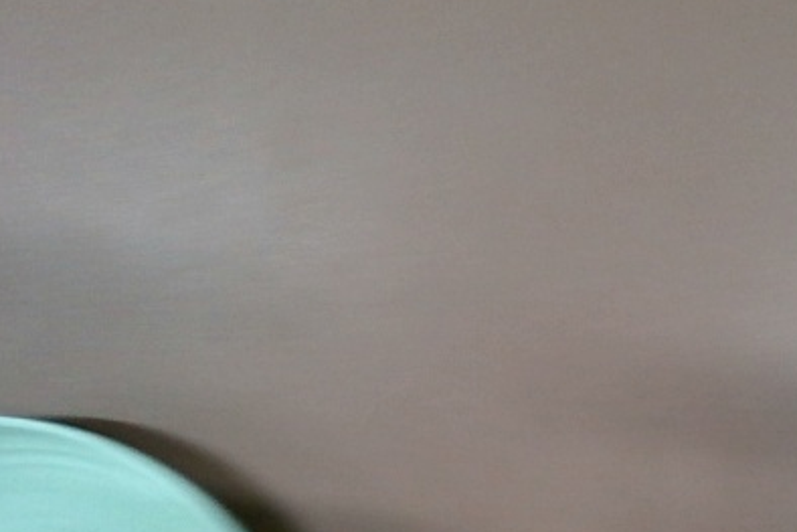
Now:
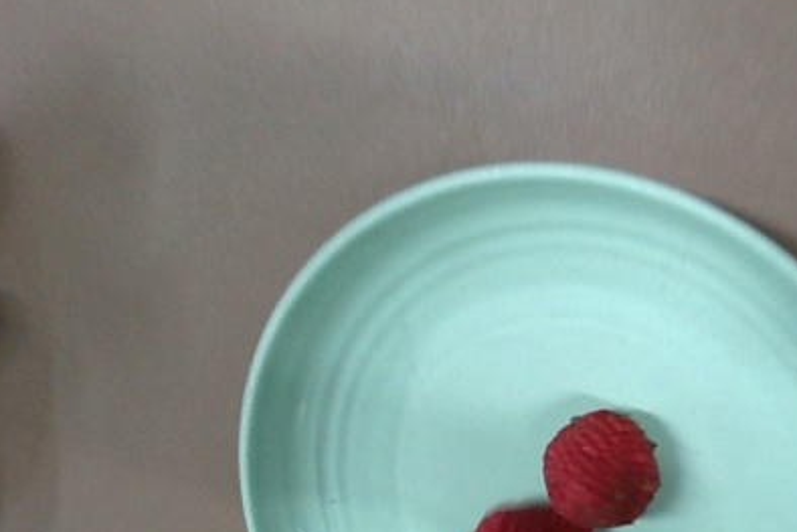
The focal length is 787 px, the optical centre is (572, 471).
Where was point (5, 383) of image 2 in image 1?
out of view
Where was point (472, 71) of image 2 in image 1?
out of view
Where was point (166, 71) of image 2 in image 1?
out of view
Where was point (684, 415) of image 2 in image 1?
out of view
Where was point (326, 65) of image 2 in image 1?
out of view
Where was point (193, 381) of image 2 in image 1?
out of view
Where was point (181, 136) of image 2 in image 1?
out of view
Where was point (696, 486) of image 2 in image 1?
out of view
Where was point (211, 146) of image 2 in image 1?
out of view
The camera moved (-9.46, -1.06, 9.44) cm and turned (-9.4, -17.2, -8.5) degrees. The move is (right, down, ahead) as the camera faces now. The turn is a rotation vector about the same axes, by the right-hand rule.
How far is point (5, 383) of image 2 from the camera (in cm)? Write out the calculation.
In image 1: out of view, so can't triangulate
Estimated depth ≈ 29.6 cm
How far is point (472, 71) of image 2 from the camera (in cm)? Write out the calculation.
In image 1: out of view, so can't triangulate
Estimated depth ≈ 20.4 cm
